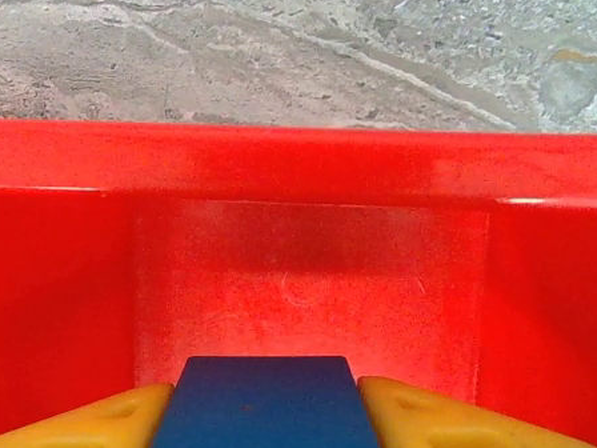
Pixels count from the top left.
Relative to the camera, point [336, 163] sits at a depth of 6.6 centimetres.
Looking at point [315, 211] and the blue brick at [267, 428], the one further back is point [315, 211].
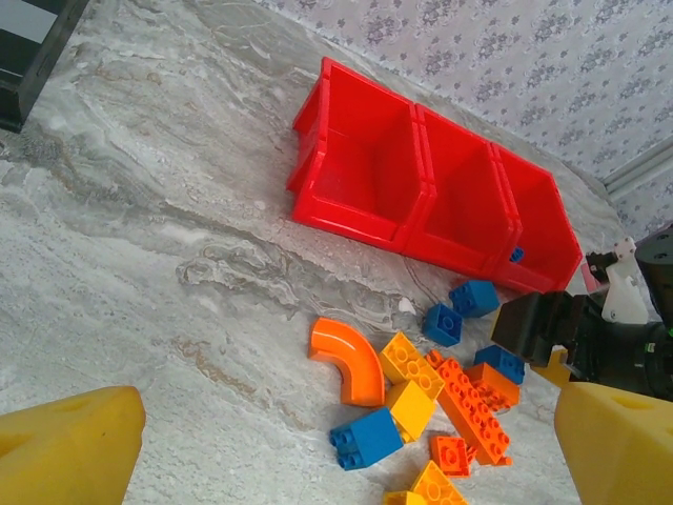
Relative to the camera, the orange curved brick at [349, 361] sits at a depth of 34.4 centimetres.
Looking at point [16, 193] and point [374, 295], the one further back is point [374, 295].
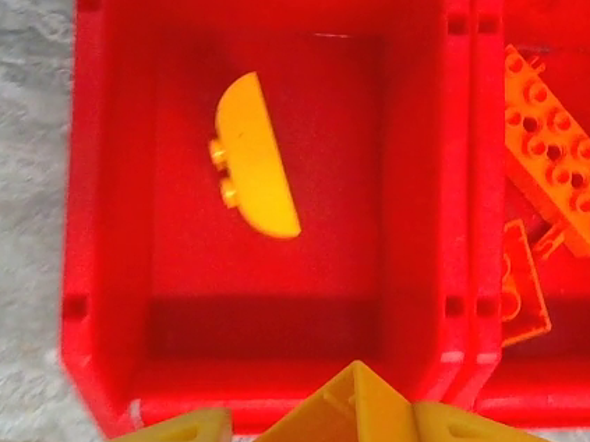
Relative to the camera, the curved yellow-orange brick at [253, 154] sits at a depth of 20.6 centimetres.
Looking at point [335, 41] and point [317, 403], the one further back is point [335, 41].
